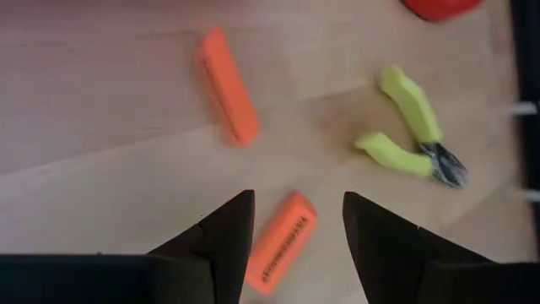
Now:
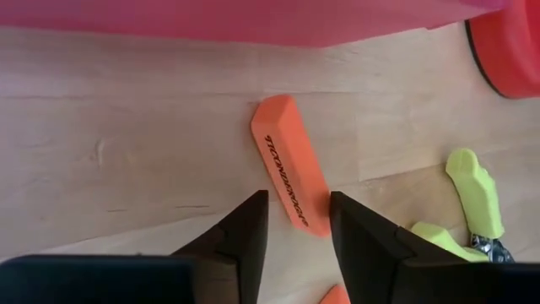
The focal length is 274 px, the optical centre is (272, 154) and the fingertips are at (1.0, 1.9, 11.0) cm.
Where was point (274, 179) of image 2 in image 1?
[214, 103]
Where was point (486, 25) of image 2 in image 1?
out of view
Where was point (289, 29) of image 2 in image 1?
out of view
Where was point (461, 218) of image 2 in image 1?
[405, 129]
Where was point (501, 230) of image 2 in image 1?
[439, 132]
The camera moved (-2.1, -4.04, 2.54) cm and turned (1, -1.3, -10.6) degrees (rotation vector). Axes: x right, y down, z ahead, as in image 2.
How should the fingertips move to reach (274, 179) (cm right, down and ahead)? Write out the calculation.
Same point in image 1: (214, 103)
Lens distortion: small
Without the rotation = (214, 103) rotated by (-1, 1.3, 10.6) degrees = (230, 99)
Parallax in y = 99 - 179 = -80 px
Pixels from centre = 99 - 154 = -55 px
Depth = (focal length * move down - pixels from centre * move ahead) / parallax = (274 * (-4.04) - (-55) * 2.54) / (-80) = (-1106.96 - (-139.7)) / (-80) = -967.26 / (-80) = 12.1 cm
Right of the camera = (x - centre x) * depth / focal length = (274 - 272) * 12.1 / 274 = 0.1 cm
Down from the camera = (y - centre y) * depth / focal length = (179 - 154) * 12.1 / 274 = 1.1 cm
Offset = (right, down, depth) - fingertips = (0.1, 1.1, 12.1) - (1.0, 1.9, 11.0) = (-0.9, -0.8, 1.1) cm
Would the fingertips close on that exact spot? maybe
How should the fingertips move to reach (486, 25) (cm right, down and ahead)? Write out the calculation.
Same point in image 1: out of view, so can't triangulate
Depth by eye: about 17.5 cm
Right of the camera: about 13.9 cm
Down from the camera: about -8.4 cm
Offset = (right, down, depth) - fingertips = (13.9, -8.4, 17.5) - (1.0, 1.9, 11.0) = (12.9, -10.3, 6.5) cm
Would the fingertips close on that exact spot? no
